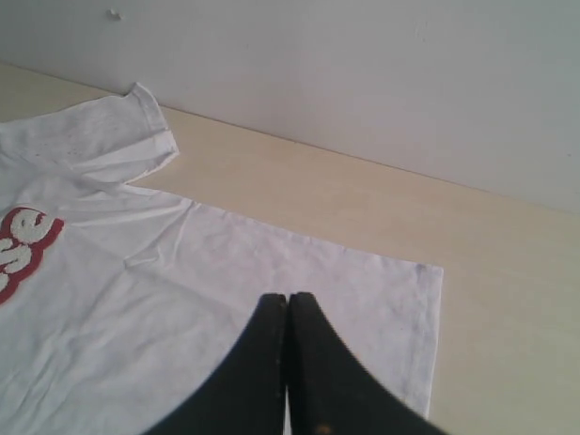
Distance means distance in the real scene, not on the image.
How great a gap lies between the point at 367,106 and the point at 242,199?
0.592 ft

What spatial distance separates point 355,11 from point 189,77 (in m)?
0.254

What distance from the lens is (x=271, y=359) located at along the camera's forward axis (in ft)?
0.281

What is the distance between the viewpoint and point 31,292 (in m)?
0.457

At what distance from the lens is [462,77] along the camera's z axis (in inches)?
17.67

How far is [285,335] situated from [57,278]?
441 mm

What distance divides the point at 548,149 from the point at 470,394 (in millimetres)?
258

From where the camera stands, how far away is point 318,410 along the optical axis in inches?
2.74

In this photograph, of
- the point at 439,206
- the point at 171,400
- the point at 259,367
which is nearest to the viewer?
the point at 259,367

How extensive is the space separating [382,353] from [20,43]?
2.149 feet

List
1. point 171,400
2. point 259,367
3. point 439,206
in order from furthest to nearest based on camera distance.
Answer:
point 439,206 → point 171,400 → point 259,367

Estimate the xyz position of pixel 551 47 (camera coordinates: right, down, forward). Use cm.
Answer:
(22.2, -14.5, 39.5)

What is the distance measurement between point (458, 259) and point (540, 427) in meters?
0.170

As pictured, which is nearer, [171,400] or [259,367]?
[259,367]

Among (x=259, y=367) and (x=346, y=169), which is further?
(x=346, y=169)

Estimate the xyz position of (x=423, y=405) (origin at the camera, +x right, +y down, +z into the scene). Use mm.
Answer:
(114, 161, 408)

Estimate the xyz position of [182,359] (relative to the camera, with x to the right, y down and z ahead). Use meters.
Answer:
(-0.097, 0.128, 0.425)

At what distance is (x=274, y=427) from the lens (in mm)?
65

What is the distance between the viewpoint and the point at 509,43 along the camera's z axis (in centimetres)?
40.5

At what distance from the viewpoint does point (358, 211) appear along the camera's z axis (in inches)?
21.48

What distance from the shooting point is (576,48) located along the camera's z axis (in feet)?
1.266

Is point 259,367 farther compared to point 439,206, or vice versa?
point 439,206

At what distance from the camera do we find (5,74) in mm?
700
